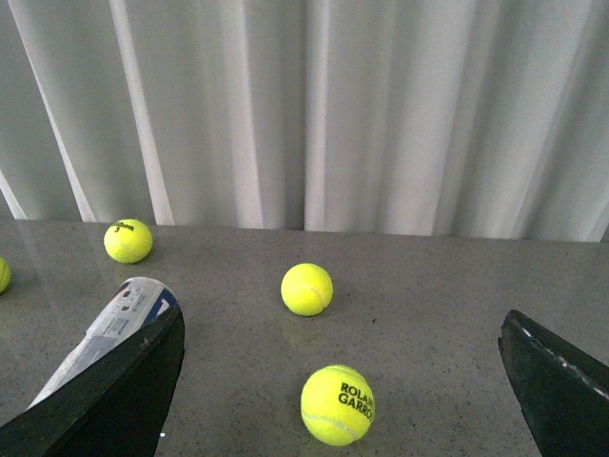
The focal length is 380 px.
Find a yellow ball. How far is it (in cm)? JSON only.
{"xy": [127, 240], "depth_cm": 56.4}
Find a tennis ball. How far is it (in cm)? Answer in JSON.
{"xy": [337, 399], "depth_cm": 32.4}
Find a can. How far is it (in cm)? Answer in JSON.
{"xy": [140, 299], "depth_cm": 41.9}
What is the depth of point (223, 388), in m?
0.403
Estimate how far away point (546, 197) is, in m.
0.679
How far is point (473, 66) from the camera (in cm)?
55.5
